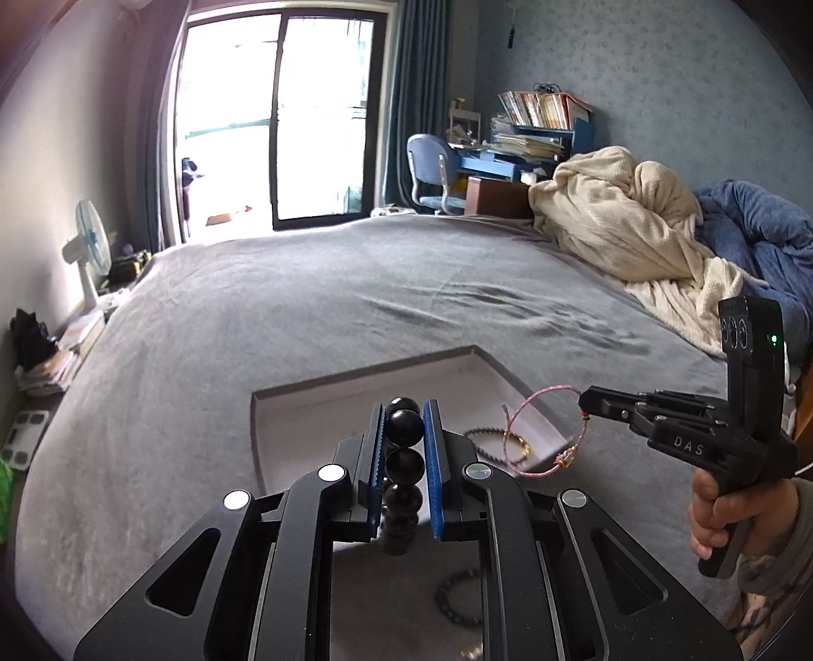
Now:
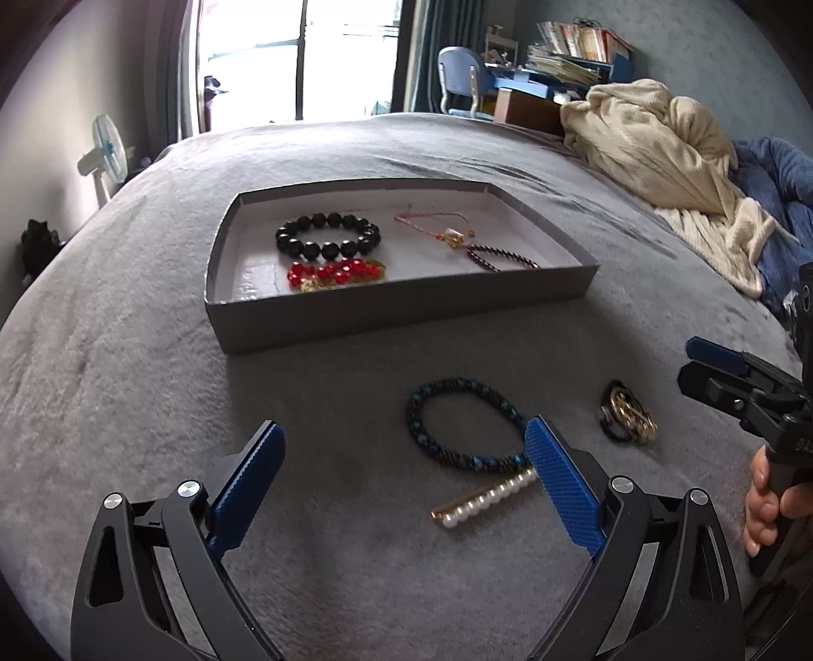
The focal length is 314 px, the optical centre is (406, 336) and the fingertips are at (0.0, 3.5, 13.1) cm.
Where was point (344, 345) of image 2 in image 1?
[383, 556]
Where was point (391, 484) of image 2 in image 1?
[435, 644]
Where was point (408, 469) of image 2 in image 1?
[444, 634]
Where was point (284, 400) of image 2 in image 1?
[354, 602]
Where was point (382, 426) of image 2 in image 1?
[422, 610]
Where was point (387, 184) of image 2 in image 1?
[384, 368]
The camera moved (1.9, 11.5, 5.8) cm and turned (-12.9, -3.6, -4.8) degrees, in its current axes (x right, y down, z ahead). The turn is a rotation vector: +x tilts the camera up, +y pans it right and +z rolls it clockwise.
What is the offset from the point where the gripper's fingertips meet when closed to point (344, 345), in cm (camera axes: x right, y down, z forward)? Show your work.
Match in image 1: (383, 556)
Lens distortion: too large to triangulate
Depth ≈ 17.3 cm
Right of the camera = (x - centre x) × depth / focal length = (344 - 406) × 17.3 / 314 = -3.4 cm
Down from the camera = (y - centre y) × depth / focal length = (345 - 336) × 17.3 / 314 = 0.5 cm
From the fingertips = (right, down, depth) - fingertips = (-3.4, 0.5, 17.3) - (0.0, 3.5, 13.1) = (-3.4, -3.0, 4.2) cm
Would the fingertips close on that exact spot? no
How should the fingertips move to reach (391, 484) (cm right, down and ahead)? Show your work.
Match in image 1: (435, 644)
Lens distortion: too large to triangulate
Depth ≈ 12.1 cm
Right of the camera ≈ -0.7 cm
Down from the camera ≈ 6.2 cm
From the fingertips = (right, down, depth) - fingertips = (-0.7, 6.2, 12.1) - (0.0, 3.5, 13.1) = (-0.7, 2.7, -1.0) cm
Would the fingertips close on that exact spot? no
